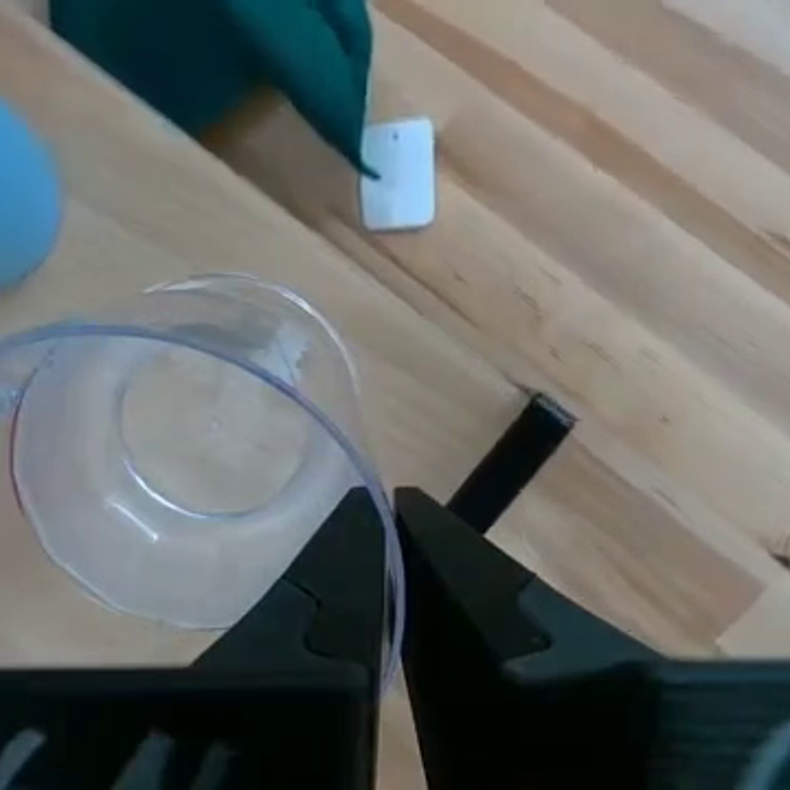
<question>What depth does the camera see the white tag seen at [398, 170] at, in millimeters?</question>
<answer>336 mm.</answer>
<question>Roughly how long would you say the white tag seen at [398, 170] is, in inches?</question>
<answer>2.1 in.</answer>
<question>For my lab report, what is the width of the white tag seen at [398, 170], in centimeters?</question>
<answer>3.4 cm.</answer>
